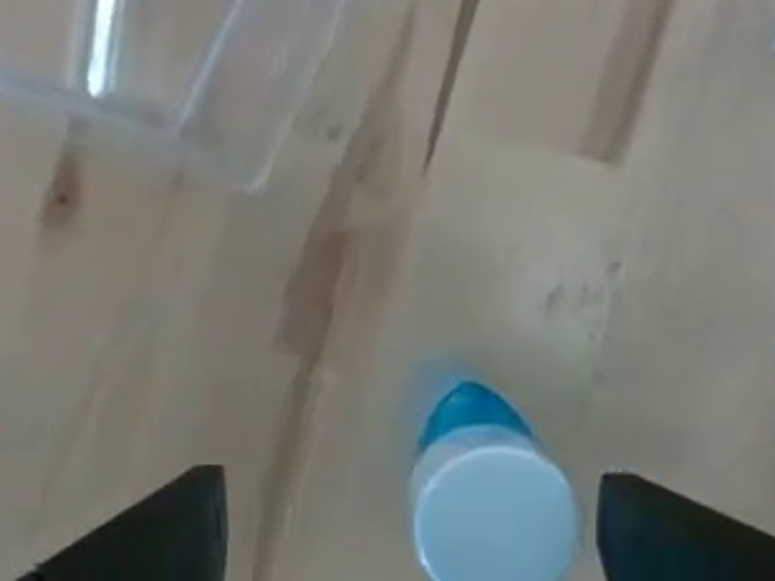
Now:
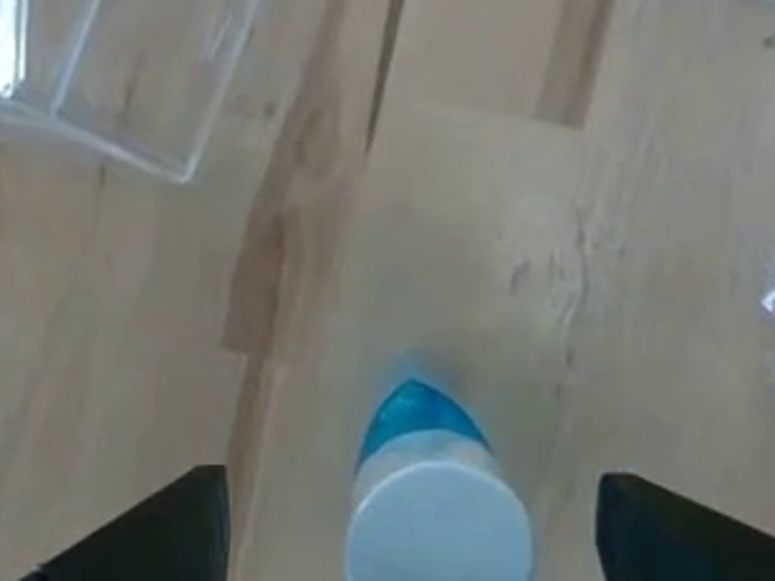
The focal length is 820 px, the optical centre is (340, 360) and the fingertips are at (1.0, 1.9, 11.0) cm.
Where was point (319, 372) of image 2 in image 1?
[364, 378]
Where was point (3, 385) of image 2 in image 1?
[72, 371]
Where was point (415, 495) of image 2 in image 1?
[477, 477]
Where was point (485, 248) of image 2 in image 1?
[525, 271]
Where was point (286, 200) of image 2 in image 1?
[346, 217]
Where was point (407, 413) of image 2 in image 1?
[464, 408]
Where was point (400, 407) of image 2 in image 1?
[457, 404]
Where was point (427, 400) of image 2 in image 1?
[482, 398]
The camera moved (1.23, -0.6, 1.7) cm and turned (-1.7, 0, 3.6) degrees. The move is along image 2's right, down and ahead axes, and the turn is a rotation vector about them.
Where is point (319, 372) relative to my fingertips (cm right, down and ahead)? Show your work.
Same point in image 1: (364, 378)
Lens distortion: small
Corrected for the turn = (364, 378) rotated by (1.7, 0, -3.6) degrees = (364, 352)
Parallax in x = 364 - 319 = 45 px
Pixels from centre = 364 - 340 = 24 px
Depth = (focal length * move right - pixels from centre * move ahead) / parallax = (820 * 1.23 - 24 * 1.7) / 45 = (1008.6 - 40.8) / 45 = 967.8 / 45 = 21.5 cm
Right of the camera = (x - centre x) * depth / focal length = (319 - 340) * 21.5 / 820 = -0.6 cm
Down from the camera = (y - centre y) * depth / focal length = (372 - 360) * 21.5 / 820 = 0.3 cm
Offset = (right, down, depth) - fingertips = (-0.6, 0.3, 21.5) - (1.0, 1.9, 11.0) = (-1.6, -1.6, 10.5) cm
Between the fingers? no
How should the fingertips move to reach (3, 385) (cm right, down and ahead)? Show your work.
Same point in image 1: (72, 371)
Lens distortion: small
Corrected for the turn = (72, 371) rotated by (1.7, 0, -3.6) degrees = (73, 363)
Parallax in x = 73 - 3 = 70 px
Pixels from centre = 73 - 340 = -267 px
Depth = (focal length * move right - pixels from centre * move ahead) / parallax = (820 * 1.23 - (-267) * 1.7) / 70 = (1008.6 - (-453.9)) / 70 = 1462.5 / 70 = 20.9 cm
Right of the camera = (x - centre x) * depth / focal length = (3 - 340) * 20.9 / 820 = -8.6 cm
Down from the camera = (y - centre y) * depth / focal length = (385 - 360) * 20.9 / 820 = 0.6 cm
Offset = (right, down, depth) - fingertips = (-8.6, 0.6, 20.9) - (1.0, 1.9, 11.0) = (-9.6, -1.3, 9.9) cm
Between the fingers? no
